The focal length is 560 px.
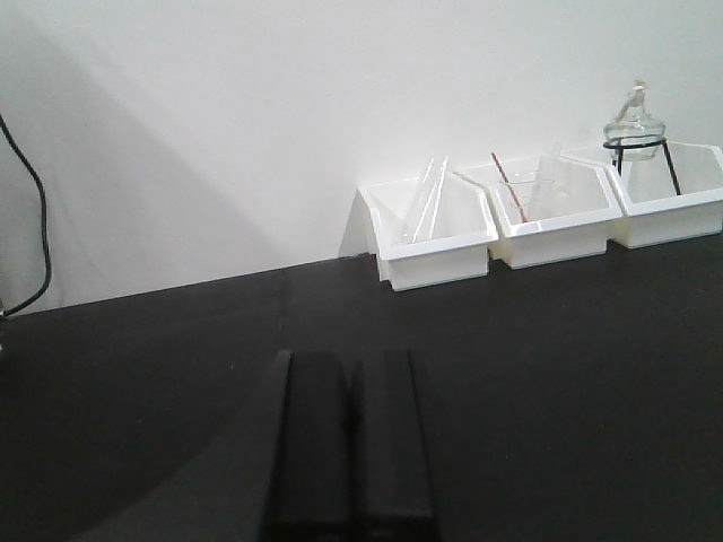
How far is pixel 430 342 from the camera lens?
590 millimetres

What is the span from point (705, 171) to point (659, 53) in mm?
248

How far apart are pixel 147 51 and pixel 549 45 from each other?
24.23 inches

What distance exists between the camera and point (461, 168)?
3.032 ft

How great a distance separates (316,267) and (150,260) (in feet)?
0.888

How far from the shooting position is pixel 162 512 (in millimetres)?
68

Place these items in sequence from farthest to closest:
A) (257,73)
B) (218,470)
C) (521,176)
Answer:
(521,176), (257,73), (218,470)

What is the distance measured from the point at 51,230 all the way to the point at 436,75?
654mm

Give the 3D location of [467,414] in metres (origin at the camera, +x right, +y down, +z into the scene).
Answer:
(0.096, 0.137, 0.457)

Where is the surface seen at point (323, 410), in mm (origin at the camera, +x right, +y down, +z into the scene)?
(-4, 28, 95)

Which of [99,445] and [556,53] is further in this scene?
[556,53]

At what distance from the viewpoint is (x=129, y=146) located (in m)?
0.865

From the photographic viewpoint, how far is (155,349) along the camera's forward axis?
0.695 metres

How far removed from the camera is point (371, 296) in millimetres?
745

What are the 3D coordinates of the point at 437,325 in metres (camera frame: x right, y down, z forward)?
(0.099, 0.089, 0.627)

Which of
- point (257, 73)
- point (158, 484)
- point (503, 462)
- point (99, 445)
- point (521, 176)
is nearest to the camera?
point (503, 462)

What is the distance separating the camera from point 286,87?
864 millimetres

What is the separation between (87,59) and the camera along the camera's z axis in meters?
0.828

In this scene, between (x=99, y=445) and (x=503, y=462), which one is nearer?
(x=503, y=462)

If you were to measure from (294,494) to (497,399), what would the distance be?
427 mm

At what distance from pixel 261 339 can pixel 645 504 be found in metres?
0.437

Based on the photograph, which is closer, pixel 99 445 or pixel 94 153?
pixel 99 445

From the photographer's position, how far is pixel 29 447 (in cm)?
52.4
